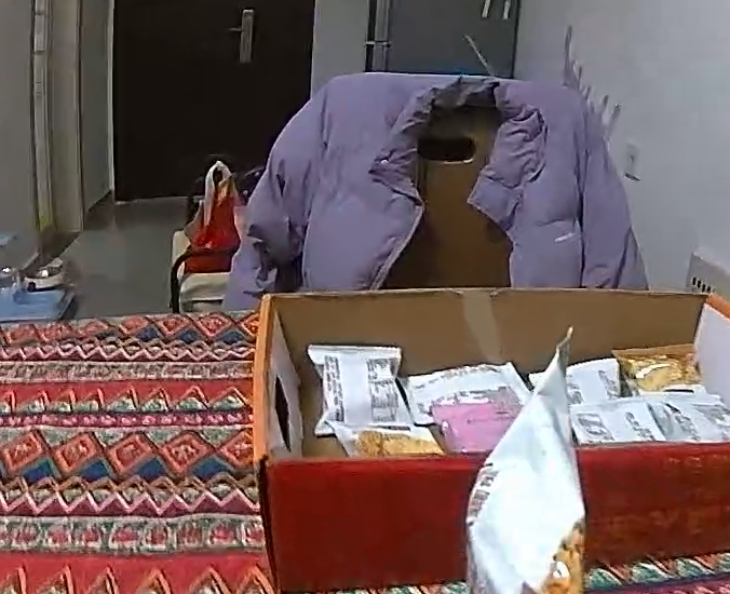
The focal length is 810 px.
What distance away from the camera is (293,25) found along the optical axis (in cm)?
456.5

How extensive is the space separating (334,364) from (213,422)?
8.7cm

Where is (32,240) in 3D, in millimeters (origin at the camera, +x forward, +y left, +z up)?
(3292, 1442, 280)

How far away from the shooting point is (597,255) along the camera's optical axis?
4.212 ft

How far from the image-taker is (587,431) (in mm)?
472

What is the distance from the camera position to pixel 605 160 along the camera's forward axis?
4.235ft

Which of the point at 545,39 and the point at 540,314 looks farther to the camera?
the point at 545,39

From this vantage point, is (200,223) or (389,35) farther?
(389,35)

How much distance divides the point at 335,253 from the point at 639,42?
1104mm

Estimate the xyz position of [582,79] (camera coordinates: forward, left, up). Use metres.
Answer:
(2.310, -0.627, 0.667)

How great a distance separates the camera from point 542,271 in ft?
4.113

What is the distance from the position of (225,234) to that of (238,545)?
1264mm

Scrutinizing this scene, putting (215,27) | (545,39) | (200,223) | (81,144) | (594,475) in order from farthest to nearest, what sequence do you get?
1. (215,27)
2. (81,144)
3. (545,39)
4. (200,223)
5. (594,475)

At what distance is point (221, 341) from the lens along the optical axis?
64.0 centimetres

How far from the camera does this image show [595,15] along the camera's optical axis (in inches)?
86.49

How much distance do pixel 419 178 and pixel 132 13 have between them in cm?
377.3

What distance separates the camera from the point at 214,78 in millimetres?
4608

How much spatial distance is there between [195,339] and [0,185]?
264.8 cm

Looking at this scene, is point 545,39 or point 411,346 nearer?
point 411,346

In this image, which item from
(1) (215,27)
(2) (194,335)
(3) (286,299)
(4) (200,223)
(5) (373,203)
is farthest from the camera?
(1) (215,27)

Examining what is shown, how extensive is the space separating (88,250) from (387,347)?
11.567 ft

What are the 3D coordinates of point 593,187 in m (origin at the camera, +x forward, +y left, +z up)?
(1.285, -0.368, 0.186)

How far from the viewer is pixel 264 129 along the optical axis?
4.731m
